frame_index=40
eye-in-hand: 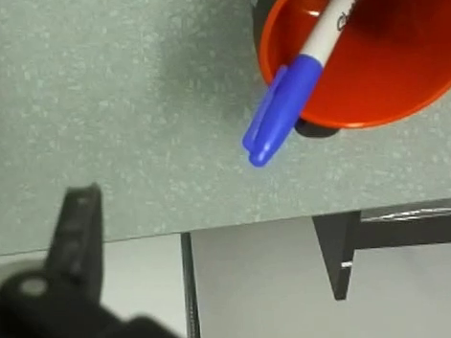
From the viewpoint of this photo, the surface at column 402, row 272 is 102.8 cm away.
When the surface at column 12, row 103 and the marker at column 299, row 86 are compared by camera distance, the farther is the surface at column 12, row 103.
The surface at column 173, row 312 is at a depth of 85.6 cm.
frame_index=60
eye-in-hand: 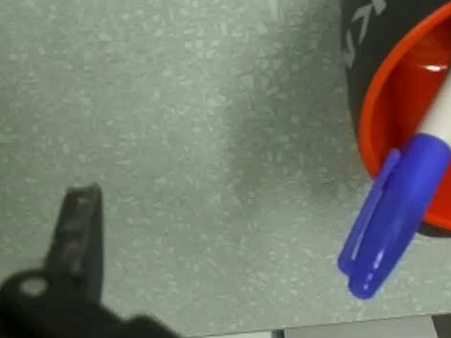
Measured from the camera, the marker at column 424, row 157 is 21.6 cm away.
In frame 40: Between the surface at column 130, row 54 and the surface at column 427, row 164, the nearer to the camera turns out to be the surface at column 130, row 54.
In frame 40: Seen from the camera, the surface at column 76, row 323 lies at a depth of 10.4 cm.
